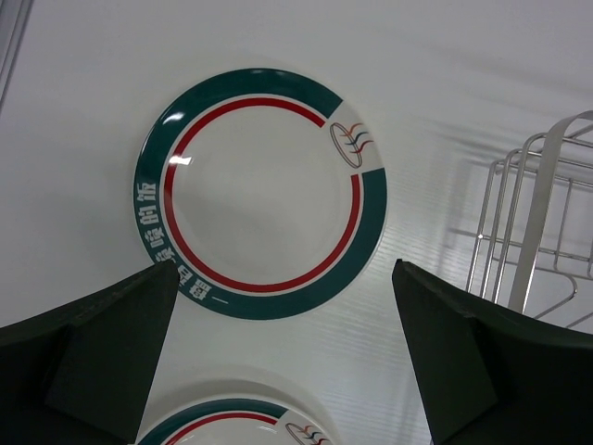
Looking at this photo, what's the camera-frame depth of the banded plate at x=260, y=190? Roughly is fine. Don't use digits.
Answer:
thirty centimetres
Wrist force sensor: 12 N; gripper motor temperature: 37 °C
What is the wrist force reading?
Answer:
The wrist force sensor reads 12 N.
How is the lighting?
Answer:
Dim, with small glare spots
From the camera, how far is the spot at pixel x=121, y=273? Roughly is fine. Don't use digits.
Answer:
thirty centimetres
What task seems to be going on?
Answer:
Probably placing plates in a rack
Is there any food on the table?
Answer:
No, there is no food in view.
